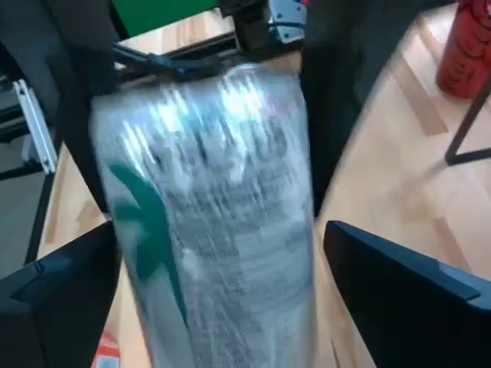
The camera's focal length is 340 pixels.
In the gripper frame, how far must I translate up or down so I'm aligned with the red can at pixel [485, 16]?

Up: 9.0 cm.

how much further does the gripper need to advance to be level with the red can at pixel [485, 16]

Approximately 23.7 cm.

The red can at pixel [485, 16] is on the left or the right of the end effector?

Right.

